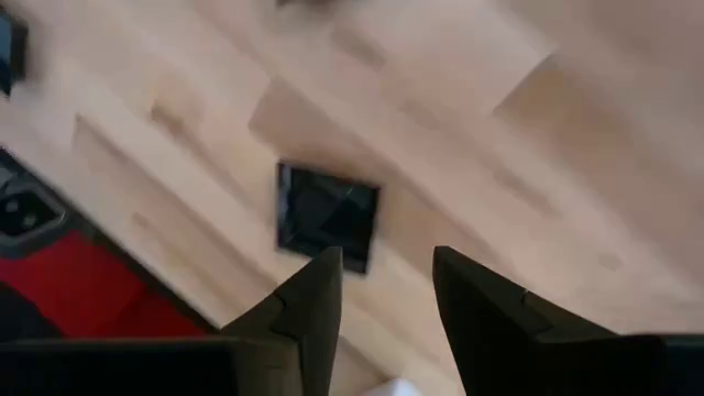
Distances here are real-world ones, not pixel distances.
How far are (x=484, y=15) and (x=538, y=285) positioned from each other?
0.144 m

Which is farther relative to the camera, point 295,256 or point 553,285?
point 295,256

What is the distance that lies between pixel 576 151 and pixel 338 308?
0.139m

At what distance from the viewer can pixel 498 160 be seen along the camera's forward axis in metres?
0.178

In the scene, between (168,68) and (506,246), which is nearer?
(506,246)

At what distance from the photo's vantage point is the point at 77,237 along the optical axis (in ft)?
1.024

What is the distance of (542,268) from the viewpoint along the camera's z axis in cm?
19.4

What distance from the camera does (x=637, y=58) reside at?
0.470 ft

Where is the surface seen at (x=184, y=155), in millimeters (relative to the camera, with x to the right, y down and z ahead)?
(-121, -29, 246)

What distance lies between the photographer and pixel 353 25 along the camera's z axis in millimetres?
175

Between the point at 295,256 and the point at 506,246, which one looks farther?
the point at 295,256

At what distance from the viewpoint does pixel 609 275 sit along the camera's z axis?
0.184m

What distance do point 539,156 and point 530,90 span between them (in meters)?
0.032

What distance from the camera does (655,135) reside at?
0.498ft

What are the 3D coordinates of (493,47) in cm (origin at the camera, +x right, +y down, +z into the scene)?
(6.0, -6.7, 15.9)

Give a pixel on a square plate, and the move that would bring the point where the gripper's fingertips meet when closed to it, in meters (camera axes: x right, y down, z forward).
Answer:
(328, 216), offset (-0.030, -0.007, 0.116)

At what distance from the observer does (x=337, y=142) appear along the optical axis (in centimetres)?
20.4

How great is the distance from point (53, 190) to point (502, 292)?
38.1 cm
